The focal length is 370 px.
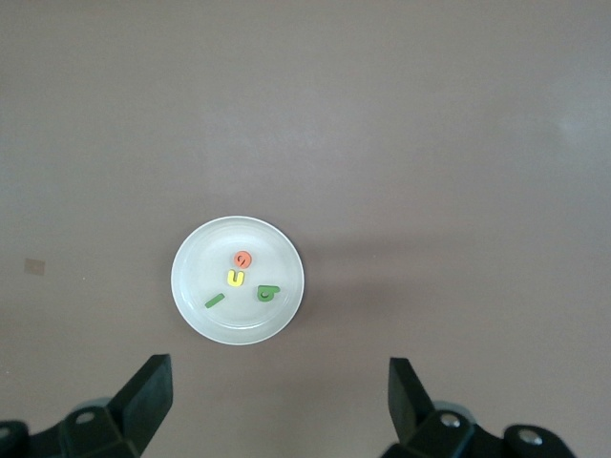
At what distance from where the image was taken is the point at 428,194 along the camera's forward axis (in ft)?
1.866

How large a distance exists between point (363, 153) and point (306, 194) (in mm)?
105

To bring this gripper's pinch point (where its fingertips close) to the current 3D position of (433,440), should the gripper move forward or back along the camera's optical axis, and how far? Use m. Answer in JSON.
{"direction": "back", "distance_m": 0.068}

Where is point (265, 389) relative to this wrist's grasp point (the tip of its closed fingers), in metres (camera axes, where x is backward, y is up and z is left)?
(-0.435, -0.200, 0.058)

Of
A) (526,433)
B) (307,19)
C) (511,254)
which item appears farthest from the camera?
(511,254)

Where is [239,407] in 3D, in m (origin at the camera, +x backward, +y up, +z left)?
(-0.602, -0.291, 0.113)

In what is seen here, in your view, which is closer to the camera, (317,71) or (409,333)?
(317,71)

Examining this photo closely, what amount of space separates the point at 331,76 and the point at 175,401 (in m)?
0.568

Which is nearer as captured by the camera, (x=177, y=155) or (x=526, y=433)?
(x=526, y=433)

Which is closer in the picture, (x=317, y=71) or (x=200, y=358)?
(x=317, y=71)

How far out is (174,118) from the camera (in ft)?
1.793

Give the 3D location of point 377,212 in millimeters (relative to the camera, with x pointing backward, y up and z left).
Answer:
(-570, 28, -107)

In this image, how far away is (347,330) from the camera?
59.0cm

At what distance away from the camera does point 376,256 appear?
0.578 m

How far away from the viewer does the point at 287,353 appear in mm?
592

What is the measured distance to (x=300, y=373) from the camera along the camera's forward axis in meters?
0.597

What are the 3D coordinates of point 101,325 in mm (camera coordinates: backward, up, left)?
(-581, -151, 327)

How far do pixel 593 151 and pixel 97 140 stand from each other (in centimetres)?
75.7

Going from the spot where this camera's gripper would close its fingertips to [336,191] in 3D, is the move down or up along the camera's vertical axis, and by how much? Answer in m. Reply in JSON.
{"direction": "up", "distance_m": 0.120}

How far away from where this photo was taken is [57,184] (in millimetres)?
554

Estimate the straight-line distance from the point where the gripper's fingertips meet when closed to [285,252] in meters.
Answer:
0.401

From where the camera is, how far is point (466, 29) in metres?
0.542

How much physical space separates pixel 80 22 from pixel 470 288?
709mm

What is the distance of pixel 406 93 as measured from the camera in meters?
0.551

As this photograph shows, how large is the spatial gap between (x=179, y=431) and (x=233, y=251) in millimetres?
319

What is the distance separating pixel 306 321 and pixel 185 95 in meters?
0.389

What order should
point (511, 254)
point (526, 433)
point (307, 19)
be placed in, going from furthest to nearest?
point (511, 254) → point (307, 19) → point (526, 433)
